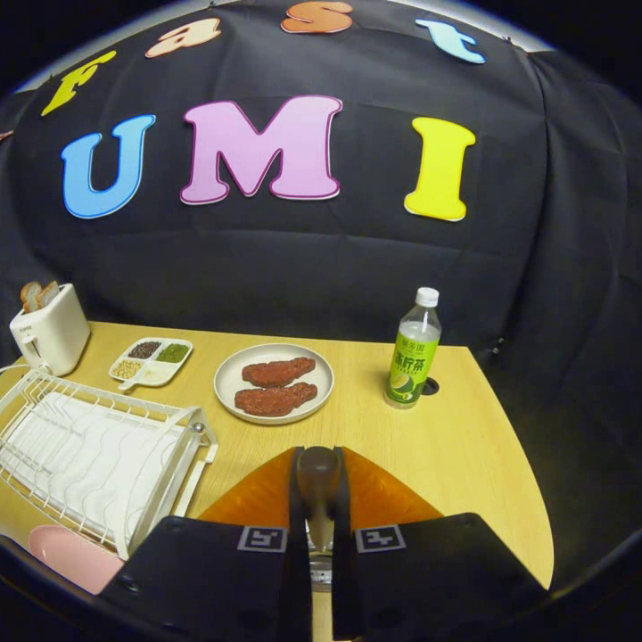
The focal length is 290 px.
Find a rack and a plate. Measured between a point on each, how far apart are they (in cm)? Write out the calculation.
Rack: at (91, 448), depth ≈ 29.0 cm
Plate: at (262, 353), depth ≈ 51.1 cm
Gap across the image ≈ 27.6 cm
Depth gap = 51.1 - 29.0 = 22.1 cm
Straight-line distance = √(gap across the image² + depth gap²) = √(27.6² + 22.1²) = 35.4 cm
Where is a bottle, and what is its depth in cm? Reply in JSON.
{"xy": [420, 328], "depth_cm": 35.7}
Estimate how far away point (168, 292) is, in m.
0.628
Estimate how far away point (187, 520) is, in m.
0.062
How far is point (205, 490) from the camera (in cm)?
27.5
